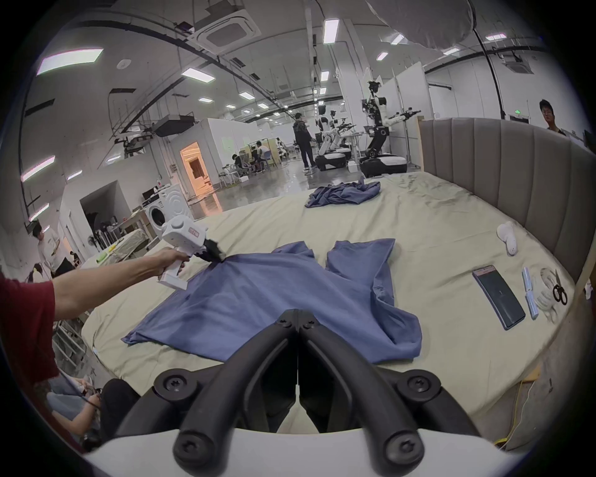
Query: From the camera, how far is pixel column 196, row 344? Round it. Reply in plain English.
Result: Pixel column 196, row 344 appears at a camera distance of 11 inches.
Query: How far into the scene is pixel column 248, row 278, counting from the camera? Round it. Reply in plain English.
Result: The z-distance from the camera to pixel column 248, row 278 is 17 inches.
Query: Next: pixel column 202, row 263 or pixel column 166, row 294, which is closer to the camera? Reply in plain English.
Result: For pixel column 202, row 263 versus pixel column 166, row 294, closer to the camera is pixel column 166, row 294.
Query: Checking: how far is pixel column 301, row 184 from my camera right now? Round it. Reply in plain English.
Result: Measured from the camera, pixel column 301, row 184 is 131 inches away.
Query: If I drew a straight line from pixel column 202, row 263 to pixel column 248, row 278, how long would it be? Round it. Reply in plain English.
Result: In the real scene, pixel column 202, row 263 and pixel column 248, row 278 are separated by 11 inches, point to point.
Query: Let me know the depth of pixel column 442, row 297. Round it. Reply in plain English.
Result: Pixel column 442, row 297 appears at a camera distance of 10 inches.
